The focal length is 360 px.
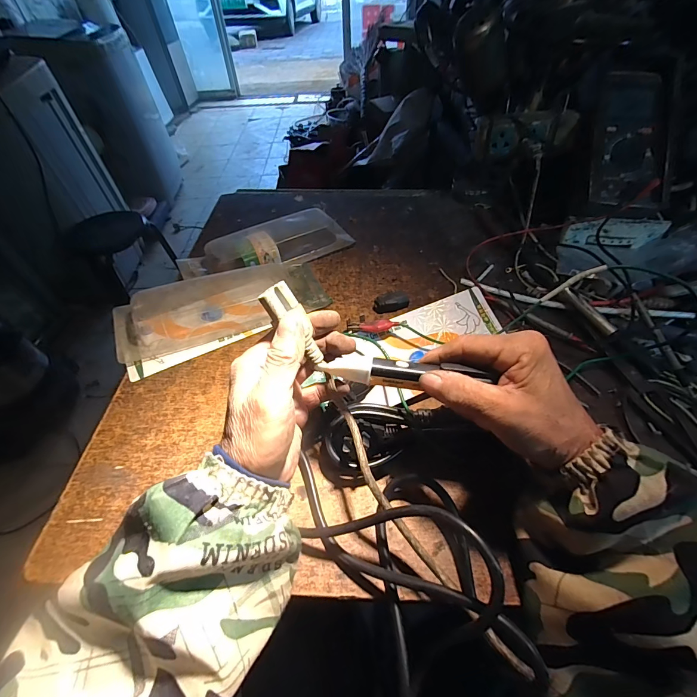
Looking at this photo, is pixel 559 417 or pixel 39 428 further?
pixel 39 428

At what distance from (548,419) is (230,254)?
0.411 metres

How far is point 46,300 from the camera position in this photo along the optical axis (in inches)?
61.17

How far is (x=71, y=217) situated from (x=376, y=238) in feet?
4.784

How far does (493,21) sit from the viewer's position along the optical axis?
1.365ft

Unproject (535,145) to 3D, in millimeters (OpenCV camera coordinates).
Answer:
(258, -279, 493)

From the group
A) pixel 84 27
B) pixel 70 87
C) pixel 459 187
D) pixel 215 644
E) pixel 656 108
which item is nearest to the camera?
pixel 215 644

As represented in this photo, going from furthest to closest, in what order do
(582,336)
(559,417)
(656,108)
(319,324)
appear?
(656,108) > (582,336) > (319,324) > (559,417)

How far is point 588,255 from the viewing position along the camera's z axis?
1.566ft

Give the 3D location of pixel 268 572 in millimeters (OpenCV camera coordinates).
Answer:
(-53, 148, 236)

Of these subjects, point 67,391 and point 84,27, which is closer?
point 67,391

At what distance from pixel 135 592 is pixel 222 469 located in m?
0.073

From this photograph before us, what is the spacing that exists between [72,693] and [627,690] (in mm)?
324

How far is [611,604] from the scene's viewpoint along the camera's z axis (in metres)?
0.212

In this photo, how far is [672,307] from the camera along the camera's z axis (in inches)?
16.74

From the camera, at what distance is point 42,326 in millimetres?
1581

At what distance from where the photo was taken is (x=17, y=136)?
1.217 m

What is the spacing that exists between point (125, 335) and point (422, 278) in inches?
14.94

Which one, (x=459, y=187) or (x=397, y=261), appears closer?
(x=397, y=261)

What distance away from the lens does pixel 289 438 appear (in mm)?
241

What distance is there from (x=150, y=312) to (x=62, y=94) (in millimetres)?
1749

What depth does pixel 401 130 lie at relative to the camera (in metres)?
1.501

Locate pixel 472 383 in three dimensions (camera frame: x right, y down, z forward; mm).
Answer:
(85, 24, 243)
